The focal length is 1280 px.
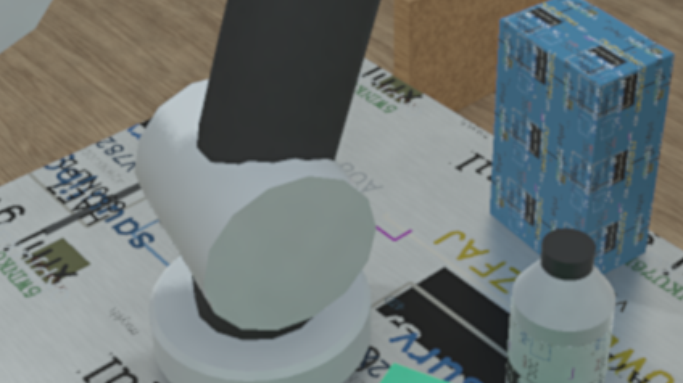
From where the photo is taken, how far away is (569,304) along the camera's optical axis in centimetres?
71.1

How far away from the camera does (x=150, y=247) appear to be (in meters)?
0.908

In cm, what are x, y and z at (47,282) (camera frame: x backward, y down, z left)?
(-88.2, 6.2, 20.0)

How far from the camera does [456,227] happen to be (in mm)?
916

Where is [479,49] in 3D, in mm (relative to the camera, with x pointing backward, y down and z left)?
(-2178, -244, -236)

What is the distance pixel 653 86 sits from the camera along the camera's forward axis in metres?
0.792

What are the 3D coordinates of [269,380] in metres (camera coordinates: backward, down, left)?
(-0.764, 0.111, 0.042)

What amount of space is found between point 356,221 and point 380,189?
0.220 m

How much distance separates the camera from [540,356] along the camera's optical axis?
0.730m

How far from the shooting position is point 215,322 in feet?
2.576

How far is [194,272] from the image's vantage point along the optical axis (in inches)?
28.59

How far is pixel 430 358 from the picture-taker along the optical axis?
0.817 meters

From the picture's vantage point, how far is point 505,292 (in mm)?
862
